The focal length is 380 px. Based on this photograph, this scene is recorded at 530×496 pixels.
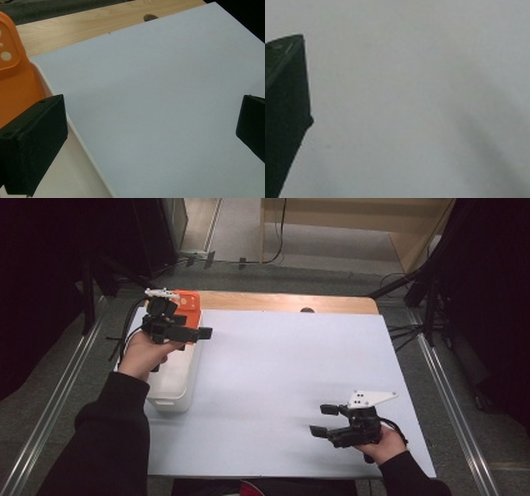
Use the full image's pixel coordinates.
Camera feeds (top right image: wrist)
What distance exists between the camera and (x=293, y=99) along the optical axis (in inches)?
3.66

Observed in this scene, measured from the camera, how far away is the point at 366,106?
0.19 meters

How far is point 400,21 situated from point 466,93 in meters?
0.06

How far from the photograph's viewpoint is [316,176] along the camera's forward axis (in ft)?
0.59

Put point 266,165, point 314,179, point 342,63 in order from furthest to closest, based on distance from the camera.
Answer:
point 342,63 > point 314,179 > point 266,165

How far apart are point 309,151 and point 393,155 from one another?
4.4 cm

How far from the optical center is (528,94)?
166 millimetres

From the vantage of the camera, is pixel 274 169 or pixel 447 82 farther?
pixel 447 82

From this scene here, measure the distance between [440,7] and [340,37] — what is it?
0.200ft

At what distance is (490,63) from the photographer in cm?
18.1

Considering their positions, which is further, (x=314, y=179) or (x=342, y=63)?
(x=342, y=63)

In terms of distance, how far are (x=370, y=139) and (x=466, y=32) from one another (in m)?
0.07

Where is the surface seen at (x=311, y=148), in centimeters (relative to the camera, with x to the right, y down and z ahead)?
(-4.2, 2.4, 18.8)

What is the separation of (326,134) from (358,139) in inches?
0.70

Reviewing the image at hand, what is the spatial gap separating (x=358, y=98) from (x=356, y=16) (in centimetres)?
6.0

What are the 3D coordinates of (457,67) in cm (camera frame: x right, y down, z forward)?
(3.0, -1.6, 18.6)

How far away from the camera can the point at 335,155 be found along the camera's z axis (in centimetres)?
18.2

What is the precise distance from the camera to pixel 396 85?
19.2cm

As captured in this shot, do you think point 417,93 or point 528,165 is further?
point 417,93

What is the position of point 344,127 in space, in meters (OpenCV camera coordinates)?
(-0.026, 0.014, 0.189)

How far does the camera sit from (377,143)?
17.8cm

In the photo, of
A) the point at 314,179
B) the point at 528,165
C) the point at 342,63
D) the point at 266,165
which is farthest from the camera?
the point at 342,63

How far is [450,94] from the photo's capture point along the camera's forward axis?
0.587 feet
